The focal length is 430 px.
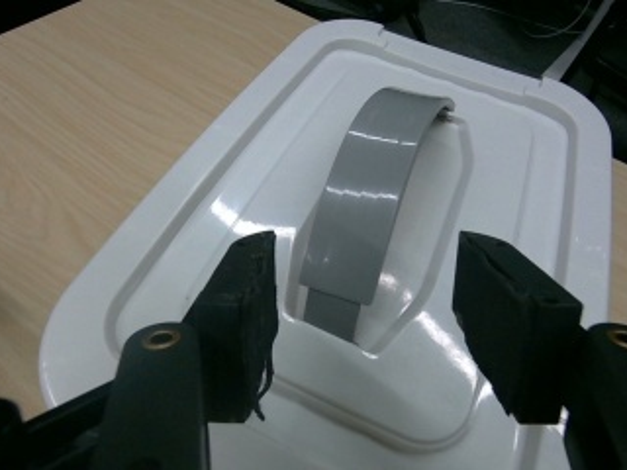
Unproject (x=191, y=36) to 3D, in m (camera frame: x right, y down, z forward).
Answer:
(-0.130, -0.212, 0.456)

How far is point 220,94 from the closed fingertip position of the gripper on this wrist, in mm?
338

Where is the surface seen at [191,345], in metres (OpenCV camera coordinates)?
(-0.019, 0.017, 0.067)

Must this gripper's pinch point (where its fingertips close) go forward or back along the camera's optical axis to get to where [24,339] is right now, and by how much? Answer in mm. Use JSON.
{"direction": "forward", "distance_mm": 152}

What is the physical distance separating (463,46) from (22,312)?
70.48 inches

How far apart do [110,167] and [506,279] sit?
33.8 cm

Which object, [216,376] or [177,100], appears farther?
[177,100]

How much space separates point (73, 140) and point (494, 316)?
0.375 m

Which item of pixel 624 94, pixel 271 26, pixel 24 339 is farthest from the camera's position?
pixel 624 94

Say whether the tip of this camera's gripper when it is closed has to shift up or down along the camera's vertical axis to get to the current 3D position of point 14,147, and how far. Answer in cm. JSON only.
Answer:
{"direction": "up", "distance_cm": 7.7}

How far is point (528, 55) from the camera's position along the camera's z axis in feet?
5.428

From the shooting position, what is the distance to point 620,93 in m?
0.887

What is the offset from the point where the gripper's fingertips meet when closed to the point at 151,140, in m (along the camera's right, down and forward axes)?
(-0.149, -0.087, 0.253)

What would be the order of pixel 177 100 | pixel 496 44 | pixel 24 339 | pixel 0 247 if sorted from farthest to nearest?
pixel 496 44
pixel 177 100
pixel 0 247
pixel 24 339

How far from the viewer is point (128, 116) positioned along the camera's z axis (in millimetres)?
379

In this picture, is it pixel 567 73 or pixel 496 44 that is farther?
pixel 496 44

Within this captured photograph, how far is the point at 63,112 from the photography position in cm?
37.7

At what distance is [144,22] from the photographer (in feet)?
1.529

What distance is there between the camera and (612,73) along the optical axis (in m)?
0.884

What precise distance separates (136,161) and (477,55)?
1634 mm

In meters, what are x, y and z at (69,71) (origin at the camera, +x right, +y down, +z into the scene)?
(-0.231, -0.155, 0.410)

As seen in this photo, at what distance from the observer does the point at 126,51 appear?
433mm

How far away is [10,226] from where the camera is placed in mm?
308

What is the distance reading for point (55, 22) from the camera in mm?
455

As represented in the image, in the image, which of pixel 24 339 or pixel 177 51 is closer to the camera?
pixel 24 339

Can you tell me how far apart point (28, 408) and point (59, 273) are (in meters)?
0.087
